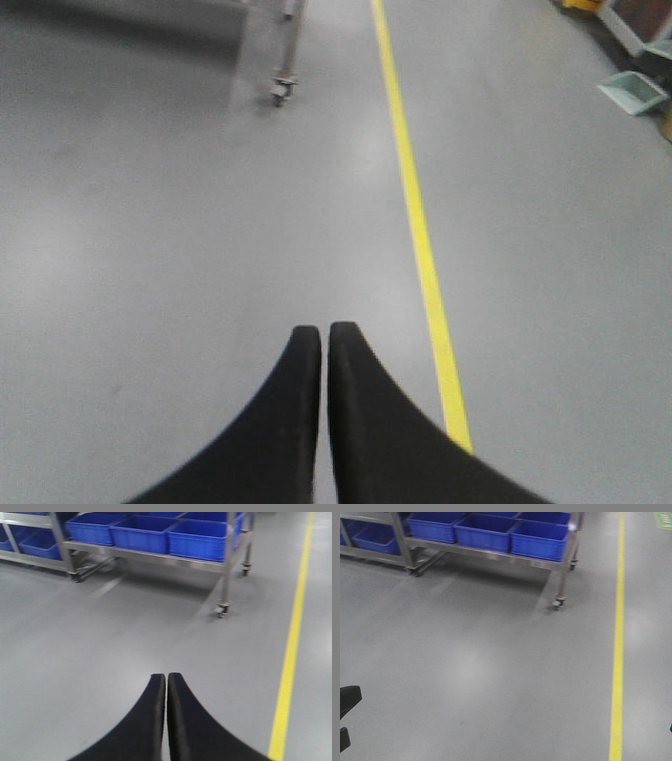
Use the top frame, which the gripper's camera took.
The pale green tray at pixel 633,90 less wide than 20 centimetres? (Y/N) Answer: N
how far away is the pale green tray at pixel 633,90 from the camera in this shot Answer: 283 centimetres
